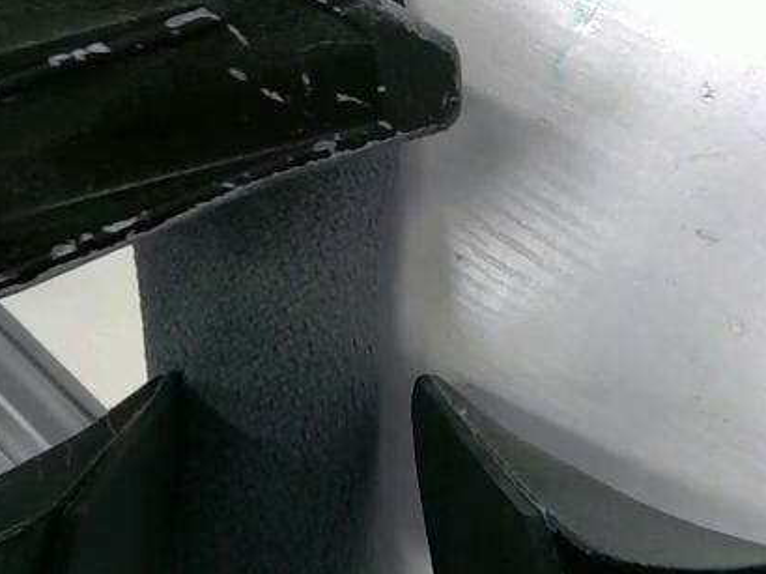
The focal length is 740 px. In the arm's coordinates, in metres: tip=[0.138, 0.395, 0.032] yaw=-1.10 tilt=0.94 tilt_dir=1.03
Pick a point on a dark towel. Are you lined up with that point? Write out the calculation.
Dark towel: pixel (275, 350)
Going straight down, the gripper lands at: (297, 393)
Offset right in the image ≈ 0.005 m (measured parallel to the ground, though from here the point appears left of the landing spot)
Offset up in the image ≈ 0.011 m
Image right, in the arm's axes = (cos(yaw), sin(yaw)) = (cos(-1.10), sin(-1.10)) = (0.454, -0.891)
Image up, in the arm's axes = (-sin(yaw), cos(yaw)) = (0.891, 0.454)
Move = offset right × image right + offset up × image up = 0.005 × (0.454, -0.891) + 0.011 × (0.891, 0.454) = (0.012, 0.001) m
New position = tip + move = (0.138, 0.395) + (0.012, 0.001) = (0.150, 0.396) m
Distance to move = √(0.012² + 0.001²) = 0.012 m
Lined up (within 0.02 m)? 0.012 < 0.02, so yes
